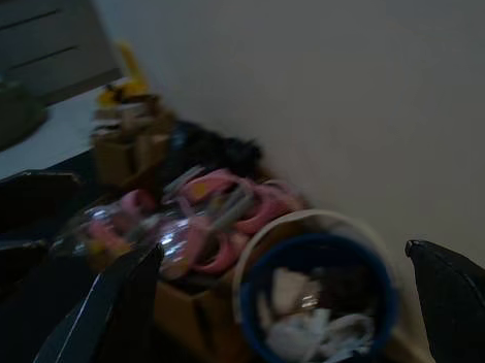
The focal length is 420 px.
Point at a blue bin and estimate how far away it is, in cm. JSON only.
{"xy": [296, 251], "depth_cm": 82.3}
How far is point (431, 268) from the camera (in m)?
0.099
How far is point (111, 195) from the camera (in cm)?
100.5
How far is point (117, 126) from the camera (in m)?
1.316
